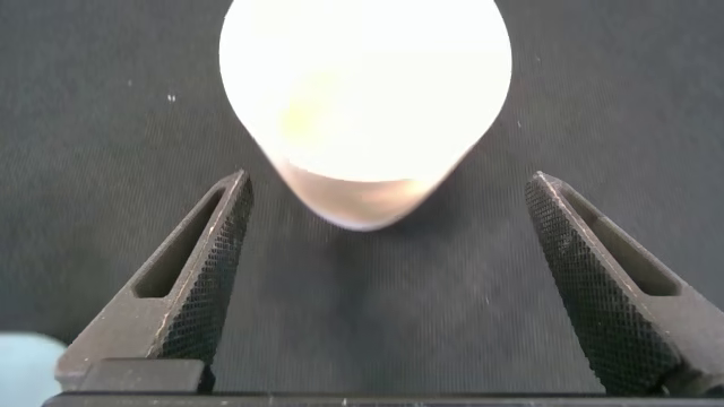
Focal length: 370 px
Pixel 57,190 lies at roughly 179 mm from the camera.
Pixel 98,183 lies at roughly 182 mm from the camera.
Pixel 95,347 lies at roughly 68 mm from the camera.
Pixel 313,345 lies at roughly 161 mm from the camera.
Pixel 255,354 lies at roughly 159 mm from the camera.
